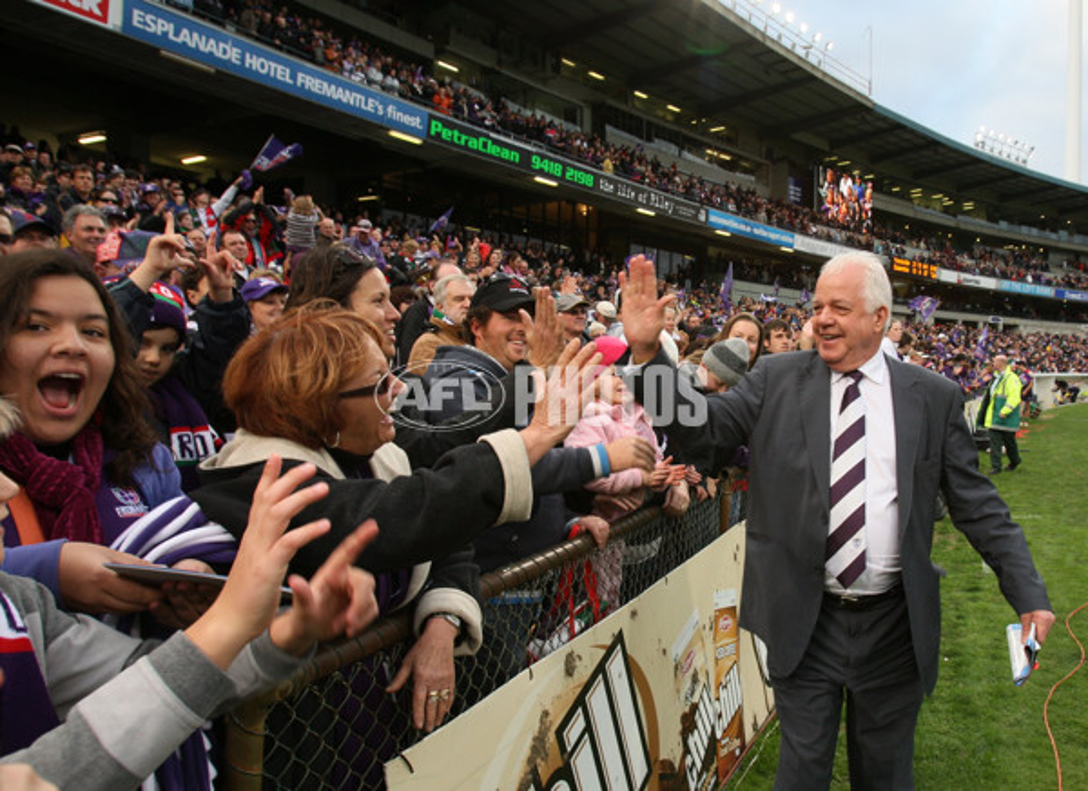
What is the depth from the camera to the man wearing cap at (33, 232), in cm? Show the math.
Opposite edges: (12, 229), (54, 230)
Physical size parallel to the image plane ≈ 27.4 cm
Size in pixels = √((54 - 12)² + (230 - 229)²) = 42 px
Focal length ≈ 700 px
Distance from the camera = focal length × physical size / size in pixels = 700 × 27.4 / 42 = 456.7 cm
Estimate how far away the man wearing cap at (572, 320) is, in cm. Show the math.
Opposite edges: (564, 293), (567, 343)
Physical size parallel to the image plane ≈ 29.9 cm
Size in pixels = √((567 - 564)² + (343 - 293)²) = 50 px
Distance from the camera = focal length × physical size / size in pixels = 700 × 29.9 / 50 = 418.6 cm
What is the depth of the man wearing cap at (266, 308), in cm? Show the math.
Opposite edges: (257, 276), (257, 332)
Physical size parallel to the image plane ≈ 28.6 cm
Size in pixels = 332 - 276 = 56 px
Distance from the camera = focal length × physical size / size in pixels = 700 × 28.6 / 56 = 357.5 cm
